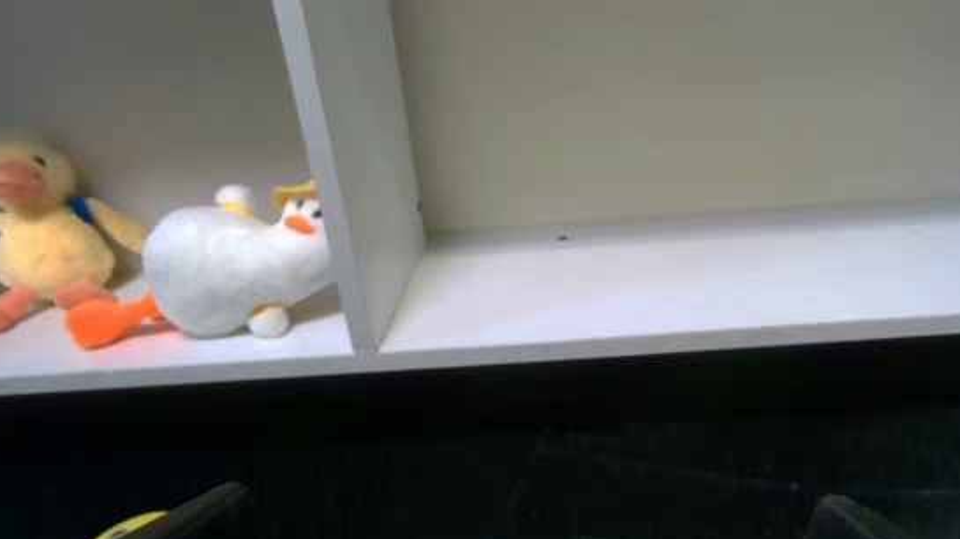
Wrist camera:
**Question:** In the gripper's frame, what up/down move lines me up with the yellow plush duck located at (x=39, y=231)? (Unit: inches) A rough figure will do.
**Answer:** It's 2 in down.

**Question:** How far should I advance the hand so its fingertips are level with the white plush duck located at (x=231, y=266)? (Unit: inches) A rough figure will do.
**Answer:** About 8 in along the axis.

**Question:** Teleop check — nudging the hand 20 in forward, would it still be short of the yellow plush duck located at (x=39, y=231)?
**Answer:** no

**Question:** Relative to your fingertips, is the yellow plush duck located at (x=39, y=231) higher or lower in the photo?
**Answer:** In the photo, the yellow plush duck located at (x=39, y=231) appears higher than the fingertips.

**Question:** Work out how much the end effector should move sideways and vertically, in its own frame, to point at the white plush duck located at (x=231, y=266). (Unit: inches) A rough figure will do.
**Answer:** The gripper should go 7 in left and 2 in down.

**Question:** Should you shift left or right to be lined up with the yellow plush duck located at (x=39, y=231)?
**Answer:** I'd say left.

